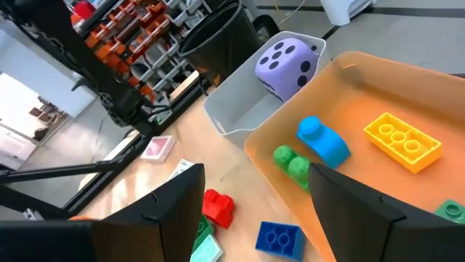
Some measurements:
If this image were displayed mirrored, would the green brick located at x=451, y=210 show up on the right or left half? Left.
If the right side of the image is trimmed away right up to the gripper, is the blue brick located at x=281, y=239 removed? Yes.
If the blue brick located at x=281, y=239 and the green brick located at x=451, y=210 were accidentally swapped, on which side of the blue brick located at x=281, y=239 would the green brick located at x=451, y=210 then be, right or left? Left.
